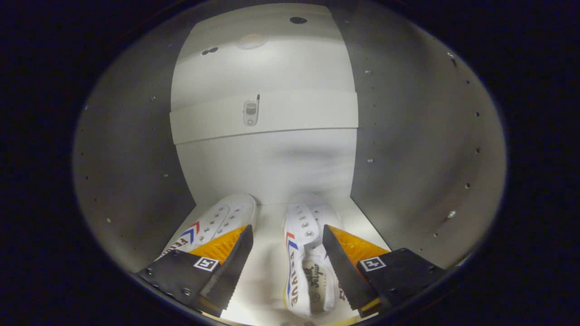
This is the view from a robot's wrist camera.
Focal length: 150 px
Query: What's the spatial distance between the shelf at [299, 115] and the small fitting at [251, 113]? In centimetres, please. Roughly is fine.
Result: ~8 centimetres.
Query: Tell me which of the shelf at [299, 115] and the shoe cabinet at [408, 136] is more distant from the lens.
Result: The shelf.
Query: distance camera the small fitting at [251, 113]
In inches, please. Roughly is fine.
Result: ~9 inches.
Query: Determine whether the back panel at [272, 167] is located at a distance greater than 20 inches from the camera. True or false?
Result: False.
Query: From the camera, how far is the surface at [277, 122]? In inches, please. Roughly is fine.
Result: ~9 inches.
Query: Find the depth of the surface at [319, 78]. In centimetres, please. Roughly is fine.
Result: ~21 centimetres.
